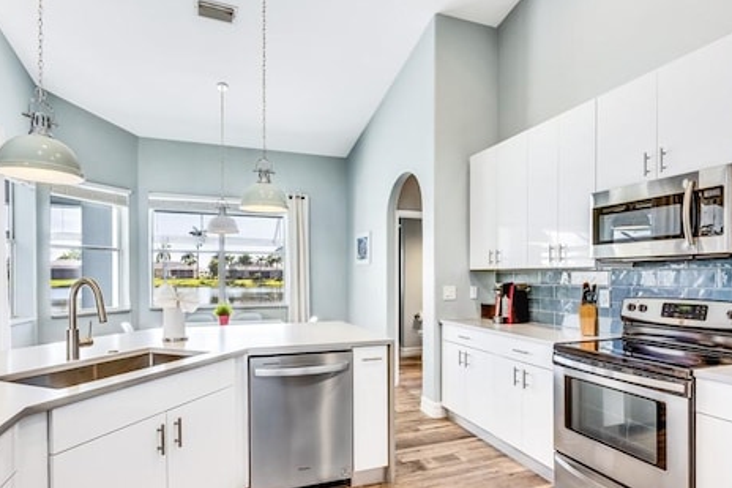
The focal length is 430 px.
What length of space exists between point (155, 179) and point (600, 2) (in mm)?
5442

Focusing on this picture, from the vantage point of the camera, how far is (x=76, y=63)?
4.26 m

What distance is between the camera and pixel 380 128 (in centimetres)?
535

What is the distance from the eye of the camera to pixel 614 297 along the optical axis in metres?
2.98

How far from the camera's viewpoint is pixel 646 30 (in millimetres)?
2945

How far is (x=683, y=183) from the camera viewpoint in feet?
7.28

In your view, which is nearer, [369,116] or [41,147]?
[41,147]

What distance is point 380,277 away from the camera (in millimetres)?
5225

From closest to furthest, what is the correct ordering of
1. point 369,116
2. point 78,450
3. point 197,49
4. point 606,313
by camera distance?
point 78,450 < point 606,313 < point 197,49 < point 369,116

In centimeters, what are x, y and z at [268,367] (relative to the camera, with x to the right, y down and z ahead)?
(-54, 69, 237)

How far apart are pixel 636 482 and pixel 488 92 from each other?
3.40 metres

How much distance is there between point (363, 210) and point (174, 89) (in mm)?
2640

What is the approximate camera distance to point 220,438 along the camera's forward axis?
2.13m

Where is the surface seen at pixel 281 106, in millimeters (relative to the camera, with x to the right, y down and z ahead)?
(-1018, -1638, 5355)

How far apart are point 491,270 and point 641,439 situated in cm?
210

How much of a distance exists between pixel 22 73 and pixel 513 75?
4591mm

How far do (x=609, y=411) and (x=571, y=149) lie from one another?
5.55 feet

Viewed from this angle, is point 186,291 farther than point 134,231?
No

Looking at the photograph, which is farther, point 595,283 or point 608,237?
point 595,283

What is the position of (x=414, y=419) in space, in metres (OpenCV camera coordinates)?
(0.44, 1.61, 3.87)

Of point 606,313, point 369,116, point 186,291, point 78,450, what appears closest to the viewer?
point 78,450

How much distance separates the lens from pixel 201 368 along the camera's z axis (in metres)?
2.05

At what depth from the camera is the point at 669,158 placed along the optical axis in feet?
7.67
